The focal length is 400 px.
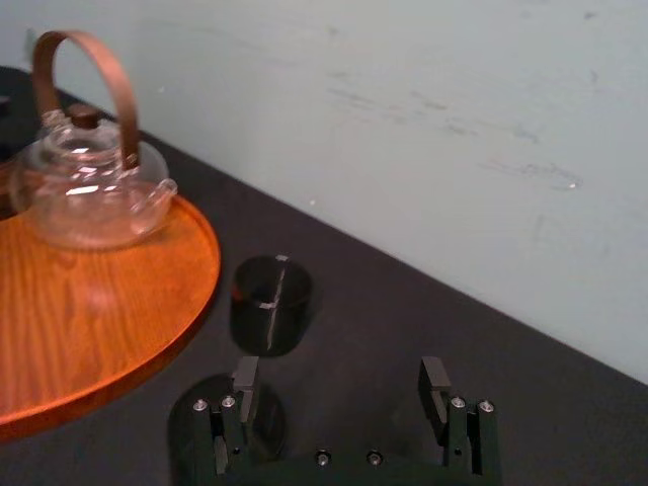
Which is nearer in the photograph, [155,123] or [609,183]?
[609,183]

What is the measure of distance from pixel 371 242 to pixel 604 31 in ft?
0.993

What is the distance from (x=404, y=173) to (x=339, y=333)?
0.635 ft

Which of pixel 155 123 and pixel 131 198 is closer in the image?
pixel 131 198

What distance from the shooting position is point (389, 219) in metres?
0.479

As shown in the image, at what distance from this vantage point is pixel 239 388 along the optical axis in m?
0.159

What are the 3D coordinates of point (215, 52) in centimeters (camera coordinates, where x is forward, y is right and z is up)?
(51.2, -14.4, 25.5)

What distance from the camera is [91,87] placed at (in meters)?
0.697

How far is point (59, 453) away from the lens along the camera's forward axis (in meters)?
0.241

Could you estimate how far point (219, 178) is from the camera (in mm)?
569

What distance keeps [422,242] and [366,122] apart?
0.153 meters

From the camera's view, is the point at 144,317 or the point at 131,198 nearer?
the point at 144,317

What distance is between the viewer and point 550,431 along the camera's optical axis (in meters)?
0.324

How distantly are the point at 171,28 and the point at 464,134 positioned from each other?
1.373 ft

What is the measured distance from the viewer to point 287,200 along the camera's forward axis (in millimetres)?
553

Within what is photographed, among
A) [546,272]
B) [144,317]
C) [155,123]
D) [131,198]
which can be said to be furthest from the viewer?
[155,123]

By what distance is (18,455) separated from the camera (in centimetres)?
23.6

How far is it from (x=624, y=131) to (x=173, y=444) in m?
0.400

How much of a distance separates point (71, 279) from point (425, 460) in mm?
331

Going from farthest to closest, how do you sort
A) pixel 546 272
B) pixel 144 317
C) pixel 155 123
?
pixel 155 123 → pixel 546 272 → pixel 144 317

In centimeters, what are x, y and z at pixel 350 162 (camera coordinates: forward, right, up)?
(47.4, 2.9, 10.3)

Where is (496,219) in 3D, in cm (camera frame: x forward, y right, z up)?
(41.2, 17.6, 3.1)

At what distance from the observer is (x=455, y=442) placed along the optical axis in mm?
141
